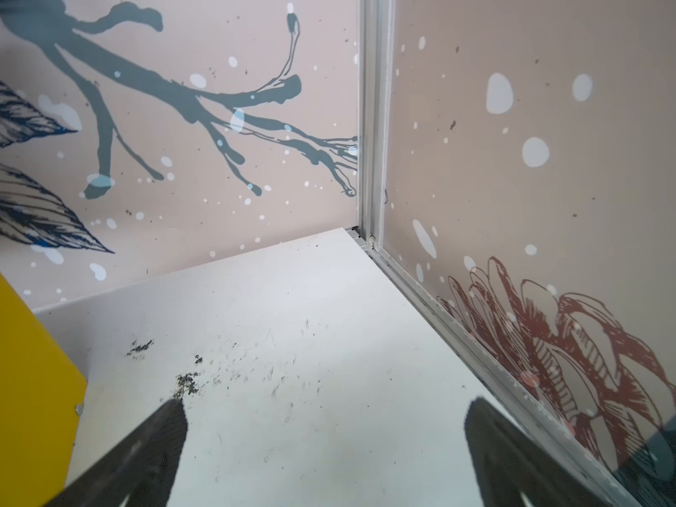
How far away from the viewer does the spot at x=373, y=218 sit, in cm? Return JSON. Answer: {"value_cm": 54.8}
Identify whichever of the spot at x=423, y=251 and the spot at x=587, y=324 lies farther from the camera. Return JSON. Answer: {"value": "spot at x=423, y=251"}
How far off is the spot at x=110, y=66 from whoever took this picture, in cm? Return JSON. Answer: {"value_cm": 33.1}
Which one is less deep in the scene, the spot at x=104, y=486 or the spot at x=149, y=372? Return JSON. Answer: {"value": "spot at x=104, y=486"}
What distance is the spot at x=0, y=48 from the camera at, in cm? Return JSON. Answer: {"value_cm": 28.9}
